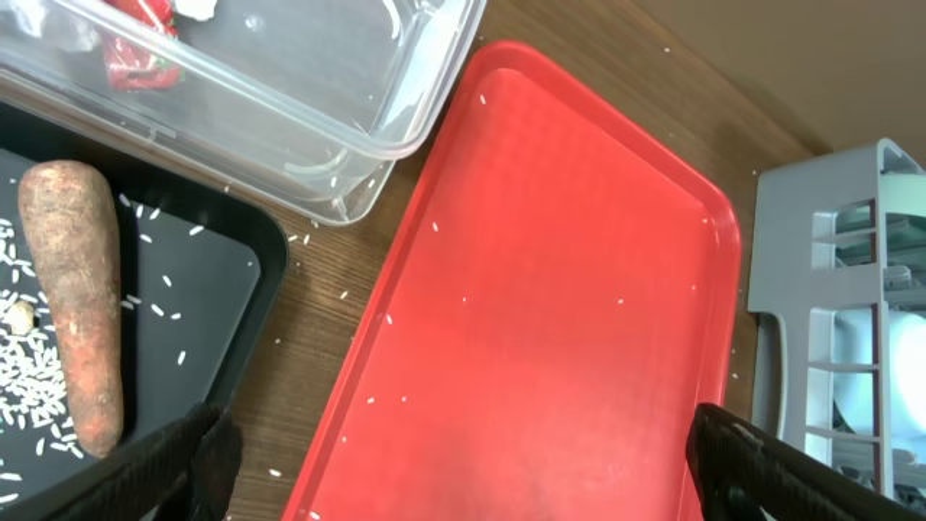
How far should the end effector advance along its axis to be level with the black tray at (x=217, y=275)?
Answer:
14.4 cm
How far should the end effector advance along its axis to be level with the brown stick at (x=80, y=313)?
Answer:
9.9 cm
Side of the brown stick at (x=80, y=313) with respect to the end effector: left or right?
Answer:
left
From the wrist camera, does the black tray at (x=217, y=275) show up left or right of the gripper?
Answer:
left
